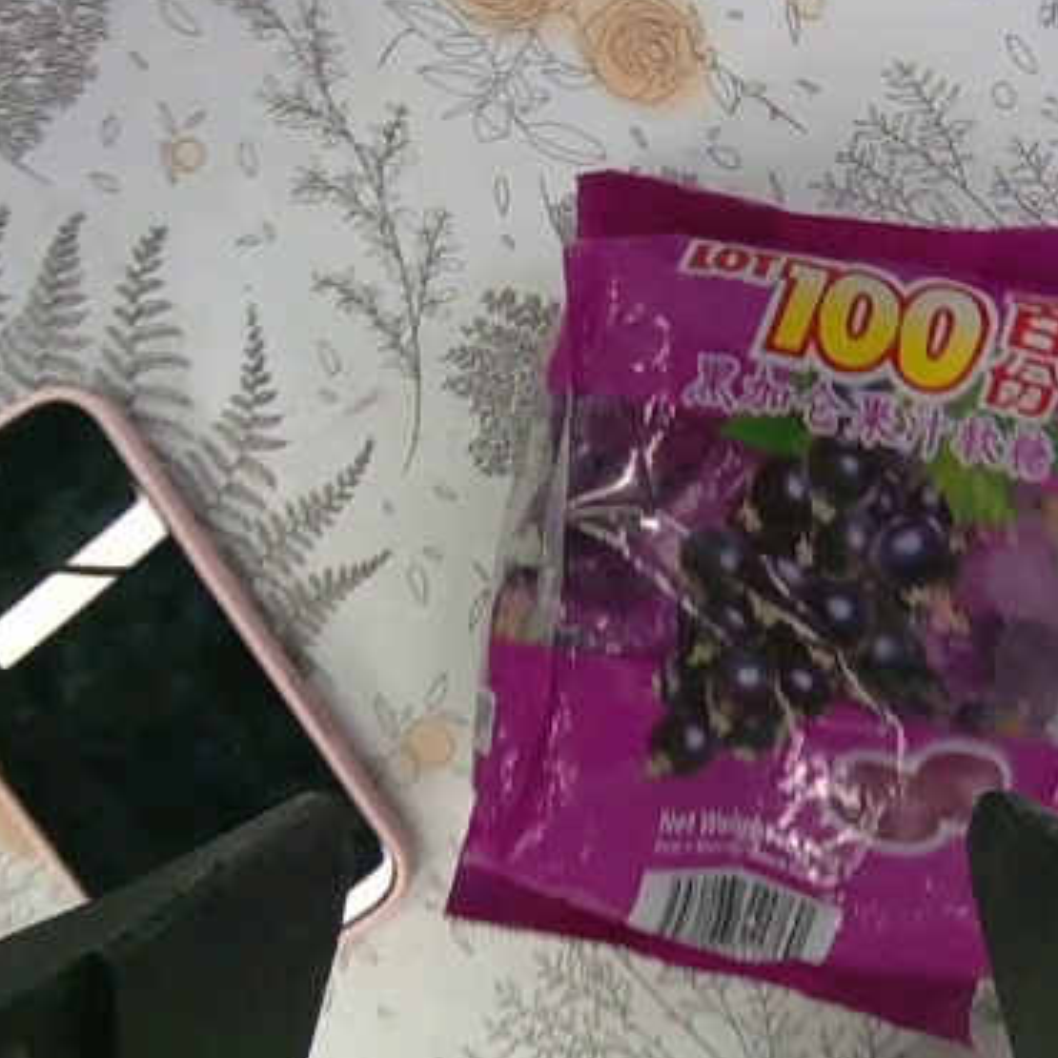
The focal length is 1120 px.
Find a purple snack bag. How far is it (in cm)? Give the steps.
Pixel: (787, 610)
Endpoints: (715, 967), (886, 261)
Size in pixels = sqrt((886 - 715)**2 + (967 - 261)**2) = 726 px
Actual size ~ 15.4 cm
Depth = focal length * actual size / size in pixels = 1120 * 15.4 / 726 = 23.8 cm
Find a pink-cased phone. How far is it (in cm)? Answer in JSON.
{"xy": [184, 527], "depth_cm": 26.7}
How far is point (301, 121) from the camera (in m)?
0.27
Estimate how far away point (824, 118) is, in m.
0.28
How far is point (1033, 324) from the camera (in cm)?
21.9
